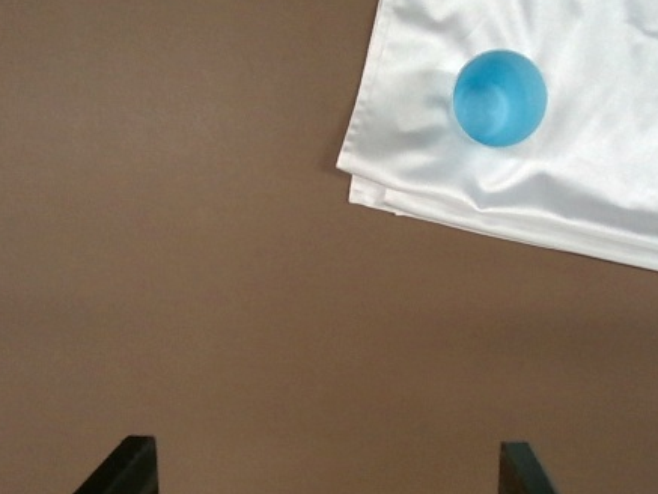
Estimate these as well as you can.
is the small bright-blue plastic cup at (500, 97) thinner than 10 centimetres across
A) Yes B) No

A

